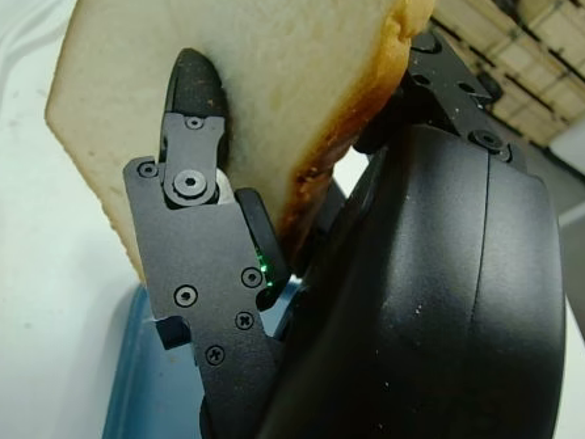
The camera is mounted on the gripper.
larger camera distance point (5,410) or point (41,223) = Point (41,223)
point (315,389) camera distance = 0.06 metres
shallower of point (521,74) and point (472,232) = Point (472,232)
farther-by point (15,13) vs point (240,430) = 0.20 metres
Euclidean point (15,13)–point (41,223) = 0.17 metres
